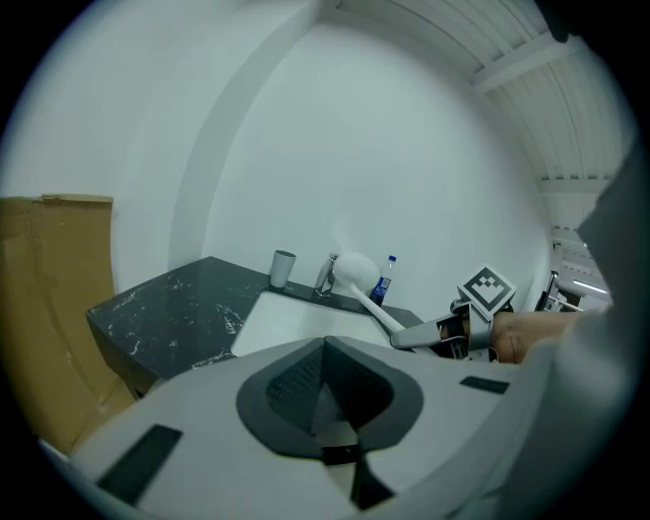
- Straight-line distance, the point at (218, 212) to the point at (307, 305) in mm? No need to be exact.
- 574 mm.
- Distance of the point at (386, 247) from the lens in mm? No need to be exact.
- 746 mm.
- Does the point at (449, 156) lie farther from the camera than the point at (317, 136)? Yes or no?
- Yes.
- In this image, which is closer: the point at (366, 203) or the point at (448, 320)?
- The point at (448, 320).
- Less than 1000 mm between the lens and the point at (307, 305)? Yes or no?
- Yes.
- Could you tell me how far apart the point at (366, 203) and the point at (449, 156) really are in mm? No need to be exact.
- 684 mm.
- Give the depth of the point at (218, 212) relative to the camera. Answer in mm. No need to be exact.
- 604 mm.
